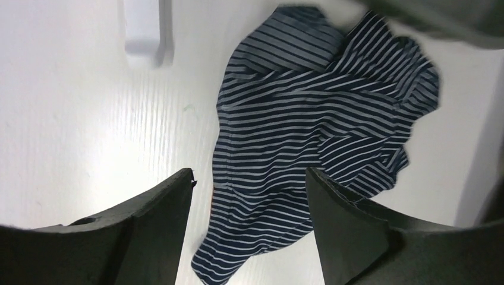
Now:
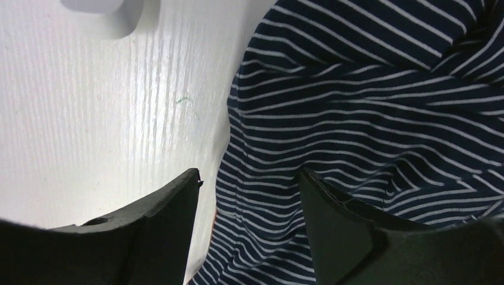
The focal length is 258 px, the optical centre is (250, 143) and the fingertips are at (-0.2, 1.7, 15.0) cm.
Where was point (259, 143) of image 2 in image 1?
[239, 125]
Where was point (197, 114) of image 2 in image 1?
[197, 117]
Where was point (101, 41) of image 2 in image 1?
[140, 72]
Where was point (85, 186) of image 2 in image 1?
[118, 176]
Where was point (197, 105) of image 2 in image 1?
[196, 111]
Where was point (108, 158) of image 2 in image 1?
[135, 153]
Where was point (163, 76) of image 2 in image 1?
[175, 93]
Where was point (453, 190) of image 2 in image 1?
[357, 140]
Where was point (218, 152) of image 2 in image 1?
[212, 139]
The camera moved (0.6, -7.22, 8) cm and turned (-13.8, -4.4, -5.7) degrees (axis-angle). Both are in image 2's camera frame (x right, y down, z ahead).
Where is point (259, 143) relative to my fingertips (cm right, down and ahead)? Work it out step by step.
Same point in image 1: (239, 125)
Lens distortion: small
With the camera's turn undone = (239, 125) rotated by (13.8, 4.4, 5.7) degrees = (264, 60)
Shift in y = 60 - 143 = -83 px
Pixels from centre = 60 - 143 = -83 px
Depth = (focal length * move down - pixels from centre * move ahead) / shift = (258 * (-7.22) - (-83) * 8) / (-83) = (-1862.76 - (-664)) / (-83) = -1198.76 / (-83) = 14.4 cm
Right of the camera = (x - centre x) * depth / focal length = (259 - 250) * 14.4 / 258 = 0.5 cm
Down from the camera = (y - centre y) * depth / focal length = (143 - 143) * 14.4 / 258 = 0.0 cm
From the fingertips = (right, down, depth) - fingertips = (0.5, 0.0, 14.4) - (-0.2, 1.7, 15.0) = (0.7, -1.7, -0.6) cm
Between the fingers? maybe
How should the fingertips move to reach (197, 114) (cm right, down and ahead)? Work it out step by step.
Same point in image 1: (197, 117)
Lens distortion: small
With the camera's turn undone = (197, 117) rotated by (13.8, 4.4, 5.7) degrees = (221, 48)
Shift in y = 48 - 114 = -66 px
Pixels from centre = 48 - 143 = -95 px
Depth = (focal length * move down - pixels from centre * move ahead) / shift = (258 * (-7.22) - (-95) * 8) / (-66) = (-1862.76 - (-760)) / (-66) = -1102.76 / (-66) = 16.7 cm
Right of the camera = (x - centre x) * depth / focal length = (197 - 250) * 16.7 / 258 = -3.4 cm
Down from the camera = (y - centre y) * depth / focal length = (114 - 143) * 16.7 / 258 = -1.9 cm
From the fingertips = (right, down, depth) - fingertips = (-3.4, -1.9, 16.7) - (-0.2, 1.7, 15.0) = (-3.2, -3.6, 1.7) cm
Between the fingers? no
